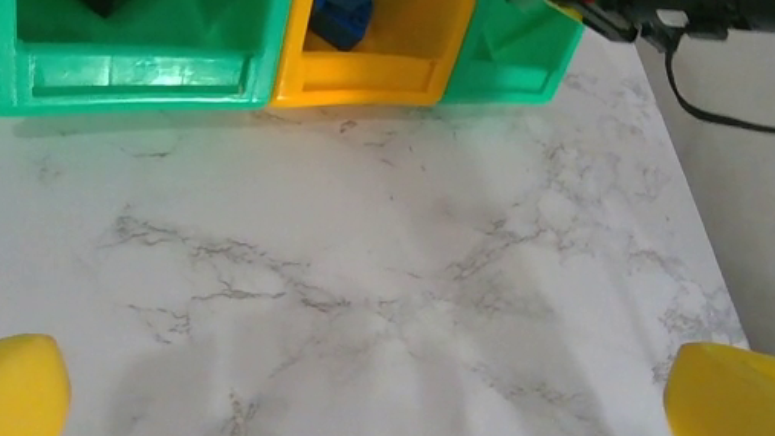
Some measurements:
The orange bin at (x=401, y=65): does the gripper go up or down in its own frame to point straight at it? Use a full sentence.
In the tool frame, the vertical direction toward the orange bin at (x=401, y=65) is down.
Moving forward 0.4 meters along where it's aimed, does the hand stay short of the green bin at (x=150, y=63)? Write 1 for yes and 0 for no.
0
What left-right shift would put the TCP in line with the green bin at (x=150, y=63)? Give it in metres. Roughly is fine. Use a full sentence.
The side-to-side move that centers the gripper on the green bin at (x=150, y=63) is 0.09 meters left.
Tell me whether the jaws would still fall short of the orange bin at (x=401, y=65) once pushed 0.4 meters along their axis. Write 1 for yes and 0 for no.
0
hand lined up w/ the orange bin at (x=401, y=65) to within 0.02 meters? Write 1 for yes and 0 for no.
0
